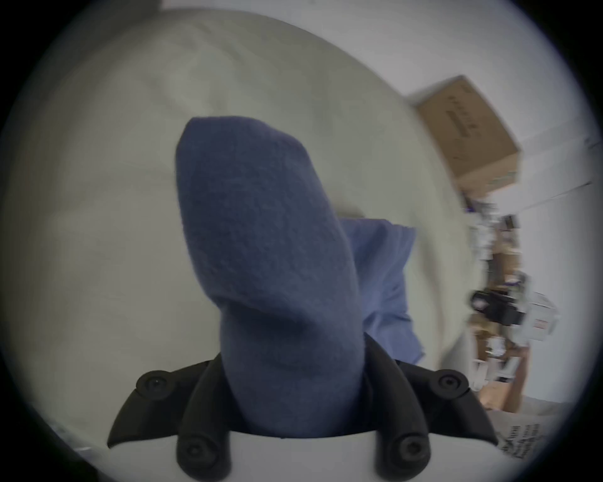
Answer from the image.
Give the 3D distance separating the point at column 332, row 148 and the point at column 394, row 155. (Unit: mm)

194

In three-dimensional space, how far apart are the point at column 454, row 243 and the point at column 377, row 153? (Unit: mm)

406

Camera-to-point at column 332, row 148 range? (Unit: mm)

213

